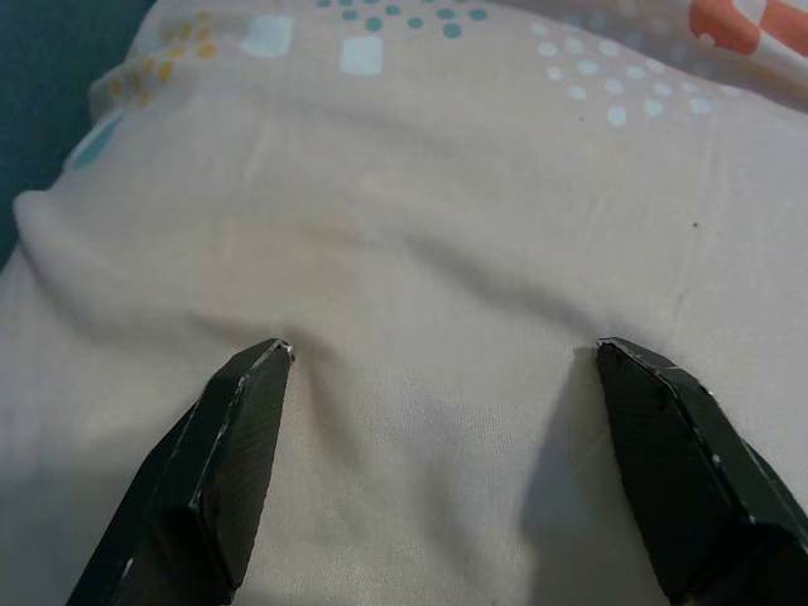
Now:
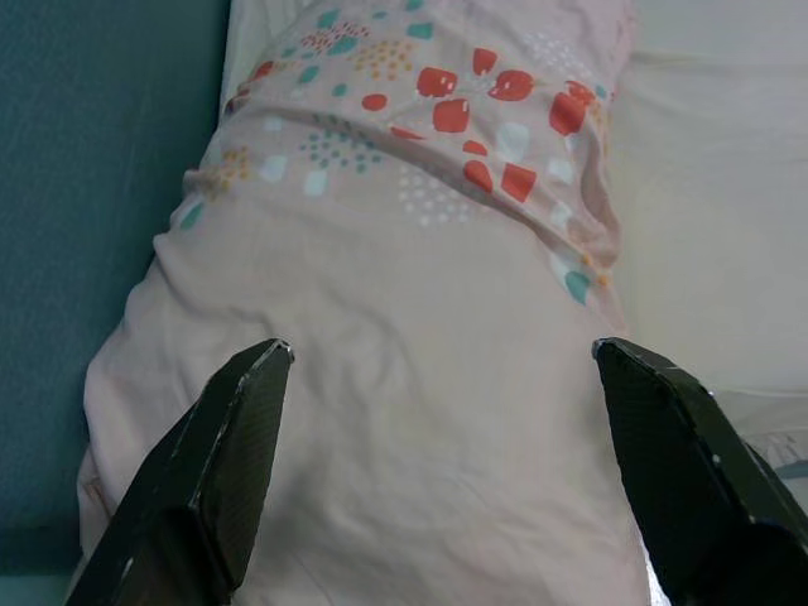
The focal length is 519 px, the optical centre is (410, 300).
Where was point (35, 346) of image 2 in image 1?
out of view
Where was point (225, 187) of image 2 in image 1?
[166, 75]
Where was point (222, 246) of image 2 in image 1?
[160, 181]
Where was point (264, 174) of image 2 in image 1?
[250, 47]
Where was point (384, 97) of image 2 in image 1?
out of view
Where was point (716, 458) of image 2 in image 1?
on the gripper
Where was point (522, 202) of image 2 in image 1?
out of view
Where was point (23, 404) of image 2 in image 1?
out of view
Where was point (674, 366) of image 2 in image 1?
on the gripper
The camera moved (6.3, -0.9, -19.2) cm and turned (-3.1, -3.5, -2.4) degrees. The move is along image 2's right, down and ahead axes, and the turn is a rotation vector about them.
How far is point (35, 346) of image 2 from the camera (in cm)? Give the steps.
In image 1: out of view, so can't triangulate
Depth ~ 28.8 cm
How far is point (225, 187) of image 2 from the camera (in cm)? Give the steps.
In image 1: (166, 75)
Lens distortion: small
Corrected for the turn = (166, 75) rotated by (3.1, 3.5, 2.4) degrees = (208, 38)
Shift in y = 38 - 187 = -149 px
Pixels from centre = 38 - 300 = -262 px
Depth = (focal length * move down - pixels from centre * move ahead) / shift = (519 * (-0.9) - (-262) * (-19.2)) / (-149) = (-467.1 - 5030.4) / (-149) = -5497.5 / (-149) = 36.9 cm
